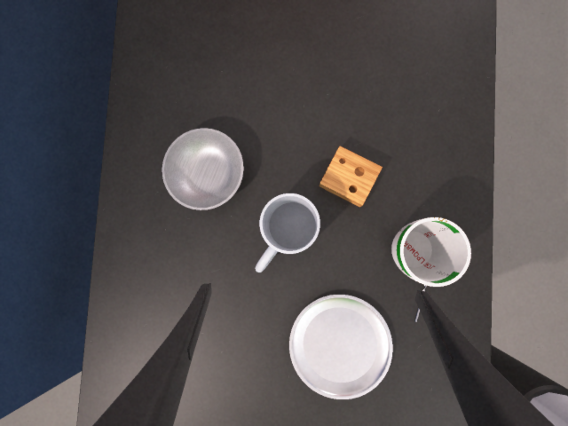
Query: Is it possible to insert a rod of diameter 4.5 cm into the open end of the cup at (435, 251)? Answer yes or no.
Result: yes
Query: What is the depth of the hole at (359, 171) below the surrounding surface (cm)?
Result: 0.9 cm
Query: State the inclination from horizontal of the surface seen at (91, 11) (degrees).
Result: 90°
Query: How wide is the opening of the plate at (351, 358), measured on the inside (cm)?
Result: 12.5 cm
